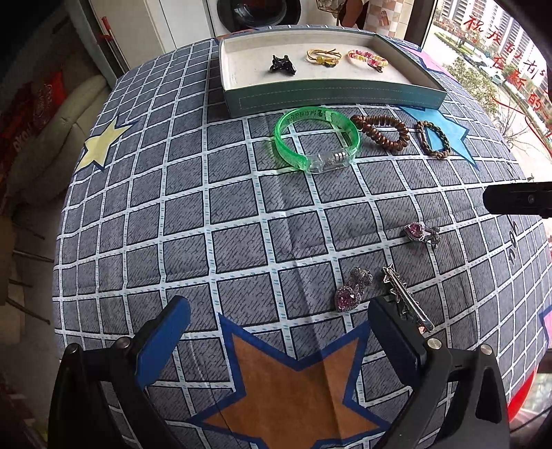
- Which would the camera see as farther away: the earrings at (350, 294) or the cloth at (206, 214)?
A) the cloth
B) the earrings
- A
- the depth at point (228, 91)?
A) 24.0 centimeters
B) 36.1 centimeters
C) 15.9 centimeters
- C
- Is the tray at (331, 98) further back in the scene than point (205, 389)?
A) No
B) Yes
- B
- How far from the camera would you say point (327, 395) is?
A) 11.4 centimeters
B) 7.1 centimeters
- A
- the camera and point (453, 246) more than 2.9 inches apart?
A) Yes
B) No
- A
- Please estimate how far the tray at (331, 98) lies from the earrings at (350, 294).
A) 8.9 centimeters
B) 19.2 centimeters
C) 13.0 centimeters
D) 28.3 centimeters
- B
